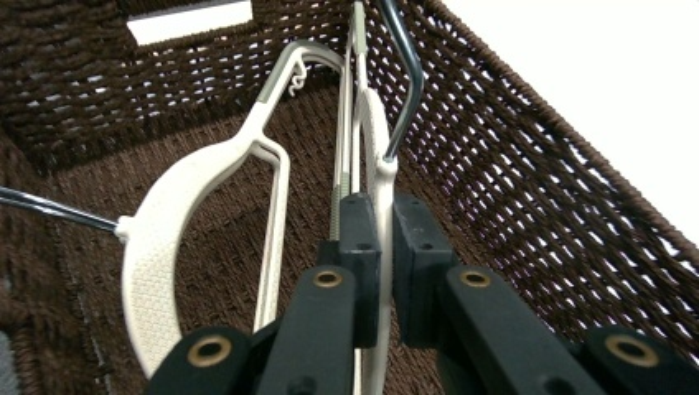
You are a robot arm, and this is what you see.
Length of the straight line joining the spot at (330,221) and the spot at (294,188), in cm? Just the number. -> 3.8
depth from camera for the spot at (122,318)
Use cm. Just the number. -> 20.7
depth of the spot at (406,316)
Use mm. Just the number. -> 81
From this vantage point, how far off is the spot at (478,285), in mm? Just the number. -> 69
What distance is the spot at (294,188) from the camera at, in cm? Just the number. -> 27.0
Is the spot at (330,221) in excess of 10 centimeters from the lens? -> Yes
